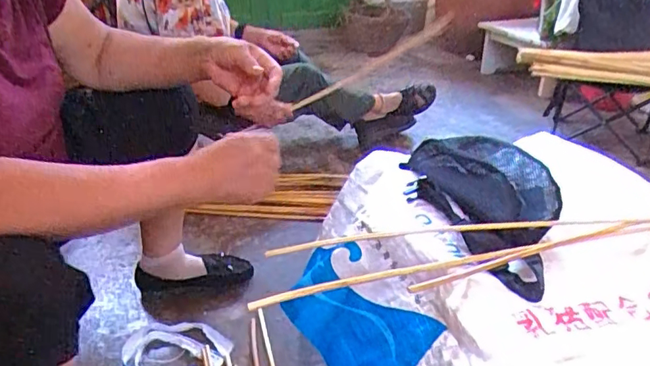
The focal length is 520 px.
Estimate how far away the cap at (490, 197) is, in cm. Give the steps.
Endpoints: (401, 163), (539, 301)
True span ≈ 28.9 cm
Apparent span = √((539 - 401)² + (301 - 163)²) = 195 px
Depth = focal length · true span / apparent span = 520 · 28.9 / 195 = 77.1 cm
